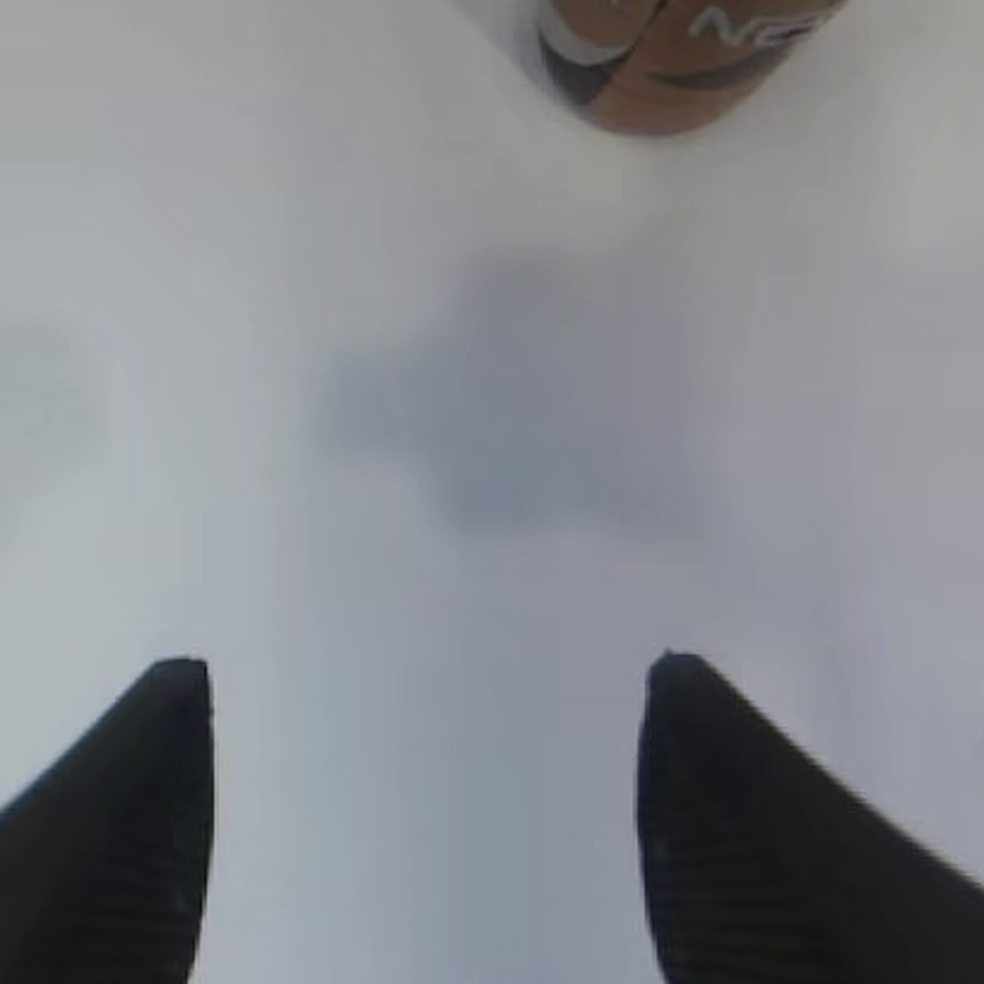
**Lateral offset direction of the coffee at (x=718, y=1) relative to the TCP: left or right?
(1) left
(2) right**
2

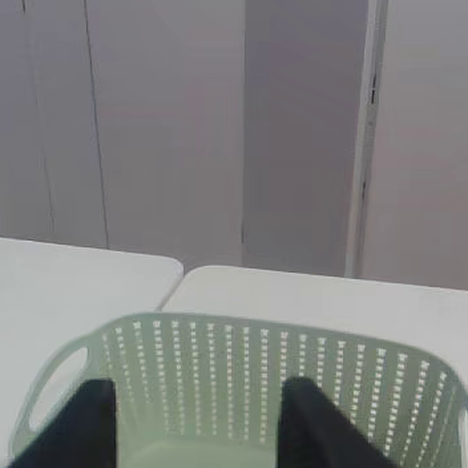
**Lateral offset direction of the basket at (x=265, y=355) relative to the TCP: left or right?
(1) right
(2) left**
1

